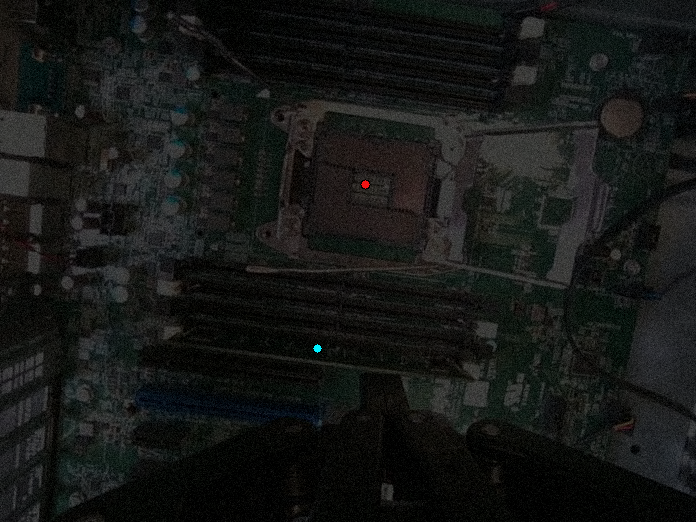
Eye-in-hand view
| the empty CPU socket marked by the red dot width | 5.8 centimeters |
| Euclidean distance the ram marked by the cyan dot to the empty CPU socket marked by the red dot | 8.1 centimeters |
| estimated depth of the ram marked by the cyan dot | 20.0 centimeters |
